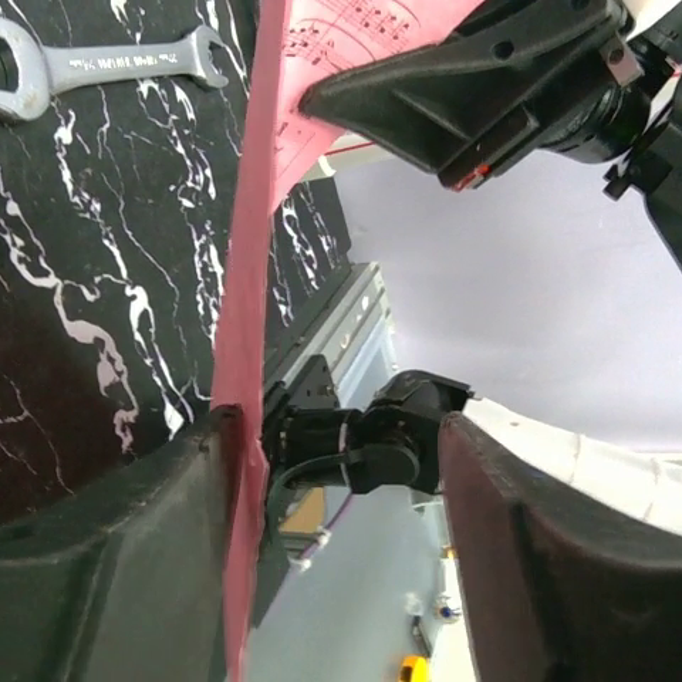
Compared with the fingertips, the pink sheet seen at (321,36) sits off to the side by 0.007 m to the left.
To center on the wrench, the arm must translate left.
